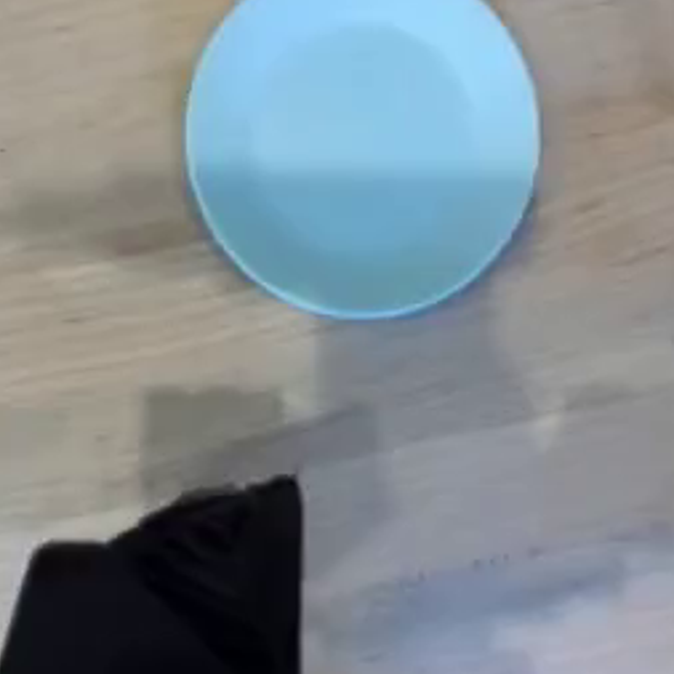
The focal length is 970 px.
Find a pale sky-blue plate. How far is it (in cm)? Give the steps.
Location: (363, 134)
Opposite edges: (185, 135), (539, 135)
Apparent size = 539 - 185 = 354 px
Real size ~ 11.5 cm
Depth = focal length * real size / apparent size = 970 * 11.5 / 354 = 31.5 cm
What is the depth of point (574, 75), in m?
0.322
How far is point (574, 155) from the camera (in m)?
0.326
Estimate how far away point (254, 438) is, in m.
0.332
